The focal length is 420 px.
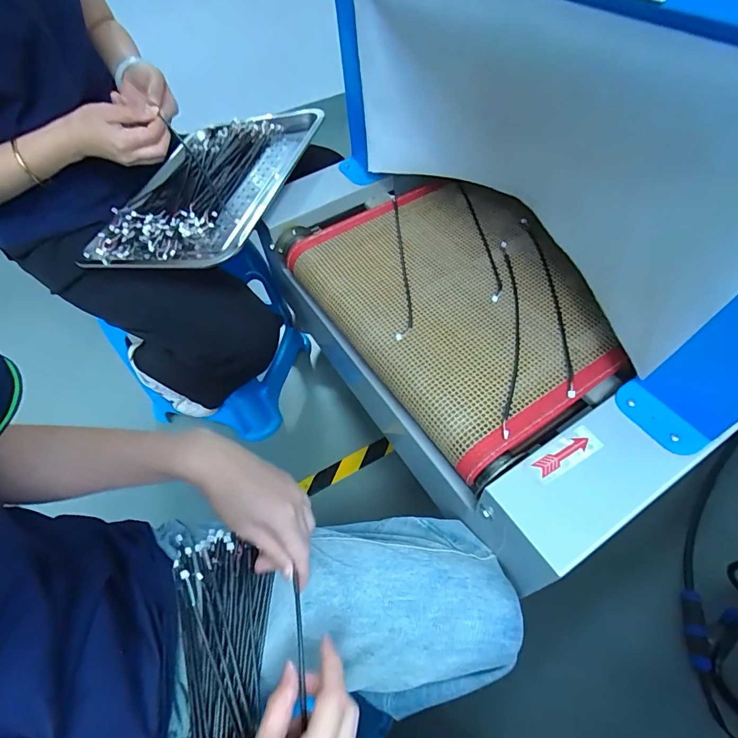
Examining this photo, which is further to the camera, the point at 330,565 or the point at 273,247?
the point at 273,247

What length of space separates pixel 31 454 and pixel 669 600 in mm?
1109

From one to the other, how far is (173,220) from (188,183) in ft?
0.407

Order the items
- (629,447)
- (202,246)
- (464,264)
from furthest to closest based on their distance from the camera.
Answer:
(202,246), (464,264), (629,447)

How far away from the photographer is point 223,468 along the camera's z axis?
327 millimetres

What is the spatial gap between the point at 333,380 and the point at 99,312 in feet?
1.909

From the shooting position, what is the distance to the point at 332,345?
61.1 cm

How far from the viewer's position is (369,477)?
1000 millimetres

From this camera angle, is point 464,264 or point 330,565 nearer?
point 330,565

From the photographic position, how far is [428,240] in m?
0.575

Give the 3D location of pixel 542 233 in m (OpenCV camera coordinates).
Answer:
(0.215, -0.168, 0.517)

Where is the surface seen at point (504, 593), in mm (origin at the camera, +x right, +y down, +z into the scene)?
(126, 207, 385)

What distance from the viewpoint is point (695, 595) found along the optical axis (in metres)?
0.844

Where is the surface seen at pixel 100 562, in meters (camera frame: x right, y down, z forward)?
(-0.226, 0.163, 0.352)

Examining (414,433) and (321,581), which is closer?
(321,581)

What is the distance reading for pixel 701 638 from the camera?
81.4 centimetres

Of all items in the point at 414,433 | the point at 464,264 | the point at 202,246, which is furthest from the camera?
the point at 202,246

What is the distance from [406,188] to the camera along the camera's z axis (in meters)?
0.642

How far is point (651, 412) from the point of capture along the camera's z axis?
0.387 meters

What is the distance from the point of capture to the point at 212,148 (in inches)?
30.25

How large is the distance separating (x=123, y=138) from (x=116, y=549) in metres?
0.529

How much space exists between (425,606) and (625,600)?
0.784 m

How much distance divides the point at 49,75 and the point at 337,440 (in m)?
0.912
